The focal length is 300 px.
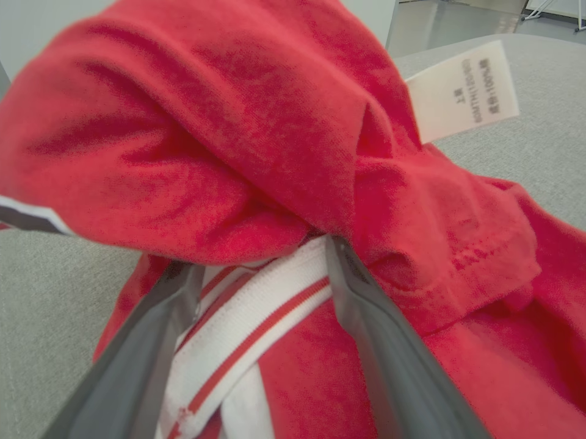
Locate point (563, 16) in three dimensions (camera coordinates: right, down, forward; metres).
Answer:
(2.212, -1.665, 2.572)

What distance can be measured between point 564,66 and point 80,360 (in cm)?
68.4

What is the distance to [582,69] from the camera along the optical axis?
0.47m

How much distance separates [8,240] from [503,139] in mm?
448

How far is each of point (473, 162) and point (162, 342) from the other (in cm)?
28.1

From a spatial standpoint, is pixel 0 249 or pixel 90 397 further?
pixel 0 249

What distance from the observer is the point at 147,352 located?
0.06m

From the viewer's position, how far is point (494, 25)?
2.62 metres

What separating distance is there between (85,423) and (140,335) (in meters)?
0.02

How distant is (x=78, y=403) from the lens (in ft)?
0.17

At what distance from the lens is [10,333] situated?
17.0 cm

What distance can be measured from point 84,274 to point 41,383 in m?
0.07

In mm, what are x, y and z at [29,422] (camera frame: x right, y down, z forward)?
(-138, 108, 135)

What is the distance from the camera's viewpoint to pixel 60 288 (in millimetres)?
178

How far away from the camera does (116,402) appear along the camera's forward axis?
0.176 feet

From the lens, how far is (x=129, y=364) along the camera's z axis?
6.0cm

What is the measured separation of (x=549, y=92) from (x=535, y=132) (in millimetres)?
130

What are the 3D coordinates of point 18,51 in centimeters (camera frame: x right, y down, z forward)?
(-42.5, -26.3, 39.9)

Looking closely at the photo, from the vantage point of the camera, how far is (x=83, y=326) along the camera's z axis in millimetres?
159
